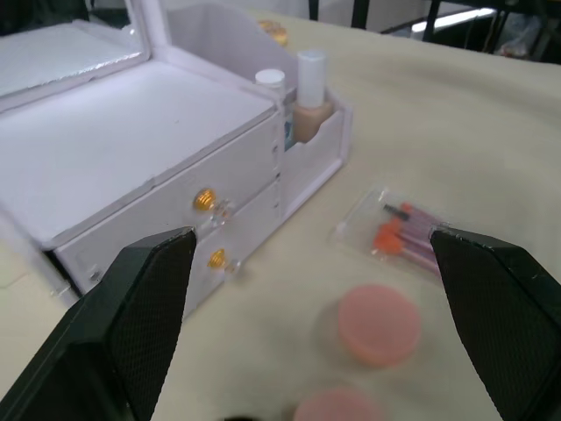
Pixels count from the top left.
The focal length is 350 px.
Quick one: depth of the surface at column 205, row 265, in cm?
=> about 22.5 cm
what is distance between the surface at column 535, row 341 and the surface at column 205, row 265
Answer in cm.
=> about 18.9 cm
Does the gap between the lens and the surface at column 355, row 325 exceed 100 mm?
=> yes
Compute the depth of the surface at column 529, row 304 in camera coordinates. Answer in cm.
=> about 6.2 cm
